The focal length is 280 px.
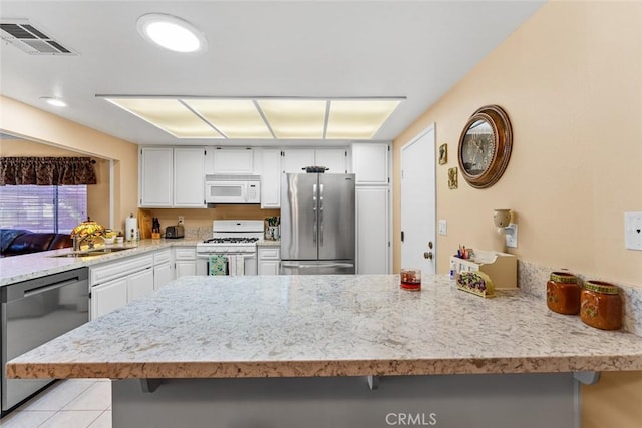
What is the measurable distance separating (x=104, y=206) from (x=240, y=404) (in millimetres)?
4191

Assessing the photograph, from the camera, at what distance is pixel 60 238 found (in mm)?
3301

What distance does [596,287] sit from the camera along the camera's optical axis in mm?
909

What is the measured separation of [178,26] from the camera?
1.41 meters

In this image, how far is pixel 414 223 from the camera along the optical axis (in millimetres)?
2857

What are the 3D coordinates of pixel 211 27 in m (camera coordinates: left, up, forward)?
(0.57, 0.96, 1.43)

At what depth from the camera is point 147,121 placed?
2.94 m

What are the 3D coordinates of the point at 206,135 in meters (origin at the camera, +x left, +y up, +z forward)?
(1.51, 1.03, 3.65)

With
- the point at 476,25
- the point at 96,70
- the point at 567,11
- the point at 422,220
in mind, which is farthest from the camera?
the point at 422,220

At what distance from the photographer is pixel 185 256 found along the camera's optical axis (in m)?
3.71

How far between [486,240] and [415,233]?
118cm

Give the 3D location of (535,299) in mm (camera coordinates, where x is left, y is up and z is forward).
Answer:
(-935, -372, 1211)

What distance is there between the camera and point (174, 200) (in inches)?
157

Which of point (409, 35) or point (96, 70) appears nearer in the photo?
point (409, 35)

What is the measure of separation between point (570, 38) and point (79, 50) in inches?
98.0

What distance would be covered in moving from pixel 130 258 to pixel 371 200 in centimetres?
289

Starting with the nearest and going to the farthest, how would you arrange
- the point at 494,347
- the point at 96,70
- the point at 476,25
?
the point at 494,347, the point at 476,25, the point at 96,70

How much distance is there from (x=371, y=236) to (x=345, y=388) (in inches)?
110

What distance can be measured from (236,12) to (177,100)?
1.33m

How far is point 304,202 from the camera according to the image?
3479mm

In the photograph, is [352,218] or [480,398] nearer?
[480,398]

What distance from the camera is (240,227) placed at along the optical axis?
423 centimetres

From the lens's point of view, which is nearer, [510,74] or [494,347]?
[494,347]
